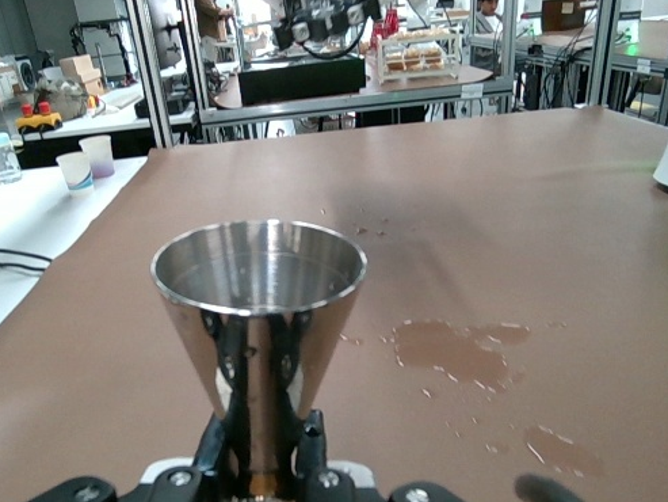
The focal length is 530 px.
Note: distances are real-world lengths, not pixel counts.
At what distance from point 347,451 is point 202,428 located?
125mm

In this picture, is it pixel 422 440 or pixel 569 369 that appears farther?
pixel 569 369

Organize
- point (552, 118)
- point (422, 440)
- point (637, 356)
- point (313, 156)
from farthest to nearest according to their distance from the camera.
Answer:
point (552, 118), point (313, 156), point (637, 356), point (422, 440)

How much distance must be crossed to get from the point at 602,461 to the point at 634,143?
914mm

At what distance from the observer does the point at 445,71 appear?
219.8cm

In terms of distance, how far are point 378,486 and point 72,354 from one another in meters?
0.362

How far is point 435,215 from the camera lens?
83.4 cm

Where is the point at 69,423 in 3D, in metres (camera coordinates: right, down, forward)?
(-0.234, 0.153, 0.446)

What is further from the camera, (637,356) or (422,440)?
(637,356)

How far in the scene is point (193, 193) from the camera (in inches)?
40.84

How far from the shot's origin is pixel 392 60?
7.196 ft

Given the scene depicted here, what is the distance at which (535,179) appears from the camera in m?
0.946

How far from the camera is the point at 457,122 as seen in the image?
4.647 ft

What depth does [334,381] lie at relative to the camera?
480mm

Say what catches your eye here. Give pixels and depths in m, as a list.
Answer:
- silver cup (256, 288): 0.138 m

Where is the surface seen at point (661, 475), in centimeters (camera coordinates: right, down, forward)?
(22.4, 15.4, 36.9)

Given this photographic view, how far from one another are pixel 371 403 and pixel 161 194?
0.747m

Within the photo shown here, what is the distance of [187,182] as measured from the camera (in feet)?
3.609
